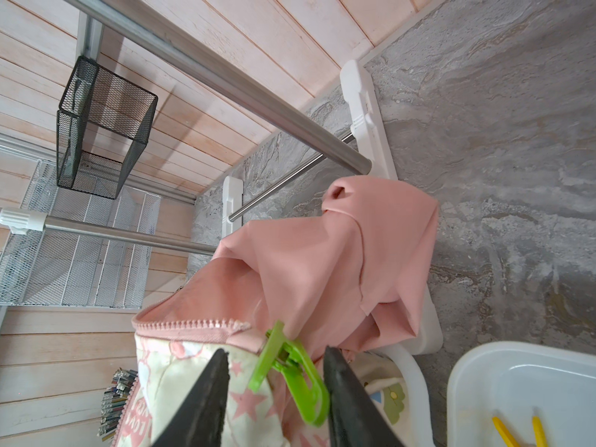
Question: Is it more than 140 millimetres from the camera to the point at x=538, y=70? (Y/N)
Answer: Y.

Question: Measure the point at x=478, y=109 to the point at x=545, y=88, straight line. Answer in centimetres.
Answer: 5.1 centimetres.

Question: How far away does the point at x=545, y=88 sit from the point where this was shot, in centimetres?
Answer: 25.8 centimetres.

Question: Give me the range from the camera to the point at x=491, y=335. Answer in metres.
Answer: 0.249 metres.

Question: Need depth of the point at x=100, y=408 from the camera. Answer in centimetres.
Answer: 65.3 centimetres.

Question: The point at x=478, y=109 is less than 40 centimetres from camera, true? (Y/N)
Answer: Y.

